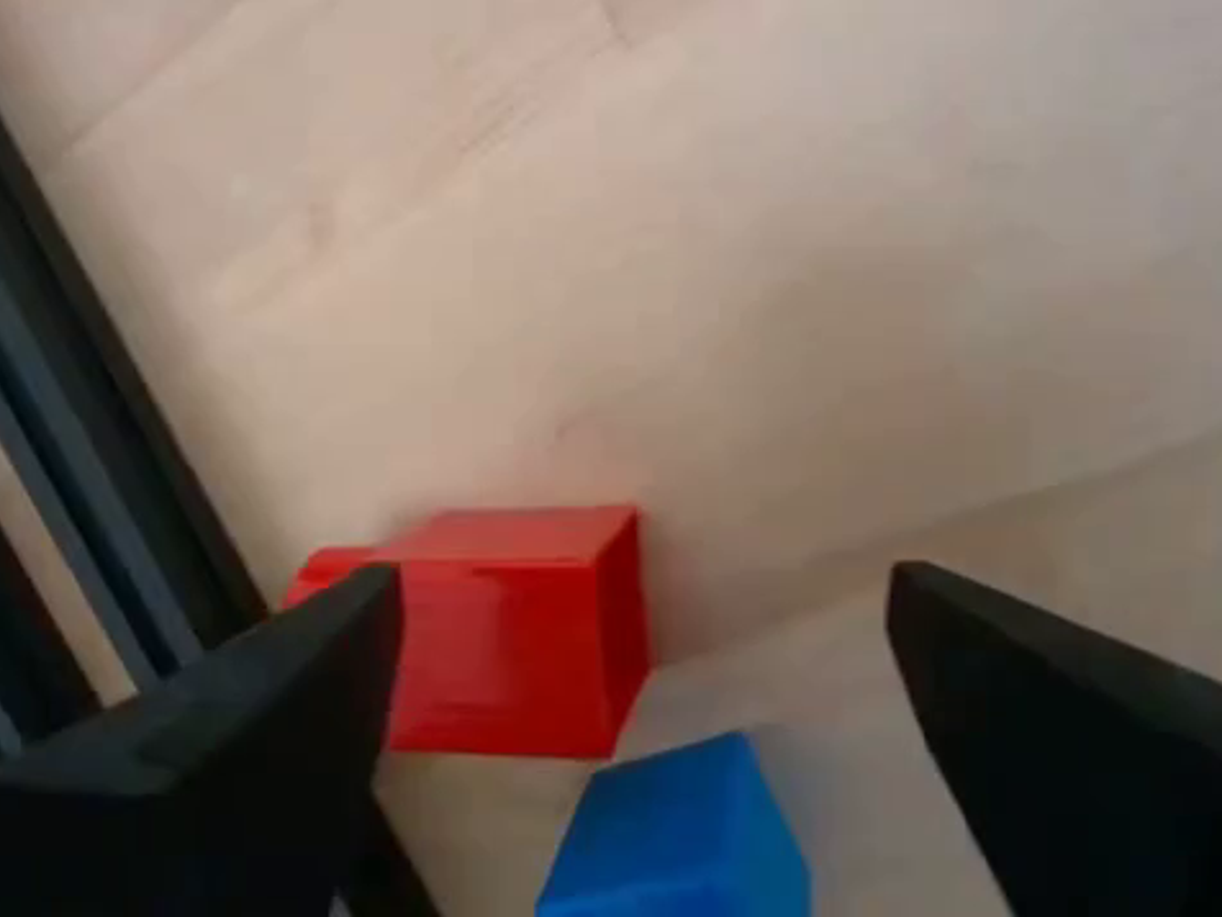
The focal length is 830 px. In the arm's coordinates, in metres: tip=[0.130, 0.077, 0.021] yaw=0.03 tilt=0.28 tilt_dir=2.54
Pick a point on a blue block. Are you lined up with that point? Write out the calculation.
Blue block: pixel (658, 828)
Where the gripper would land: (667, 538)
Offset right in the image ≈ 0.002 m
Offset up in the image ≈ -0.041 m
Image right, in the arm's axes = (cos(yaw), sin(yaw)) = (cos(0.03), sin(0.03)) = (1.000, 0.030)
Image up, in the arm's axes = (-sin(yaw), cos(yaw)) = (-0.030, 1.000)
Move = offset right × image right + offset up × image up = 0.002 × (1.000, 0.030) + (-0.041) × (-0.030, 1.000) = (0.003, -0.041) m
Goal = tip + move = (0.130, 0.077) + (0.003, -0.041) = (0.133, 0.036) m
Length of the move = √(0.003² + (-0.041)²) = 0.041 m
Lined up (within 0.02 m)? 0.041 ≥ 0.02, so no
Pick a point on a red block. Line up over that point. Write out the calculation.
Red block: pixel (491, 630)
Where the gripper would land: (667, 538)
Offset right in the image ≈ -0.022 m
Offset up in the image ≈ -0.006 m
Image right, in the arm's axes = (cos(yaw), sin(yaw)) = (cos(0.03), sin(0.03)) = (1.000, 0.030)
Image up, in the arm's axes = (-sin(yaw), cos(yaw)) = (-0.030, 1.000)
Move = offset right × image right + offset up × image up = -0.022 × (1.000, 0.030) + (-0.006) × (-0.030, 1.000) = (-0.022, -0.007) m
Goal = tip + move = (0.130, 0.077) + (-0.022, -0.007) = (0.108, 0.070) m
Length of the move = √((-0.022)² + (-0.007)²) = 0.023 m
Lined up before the move (within 0.02 m)? 0.023 ≥ 0.02, so no
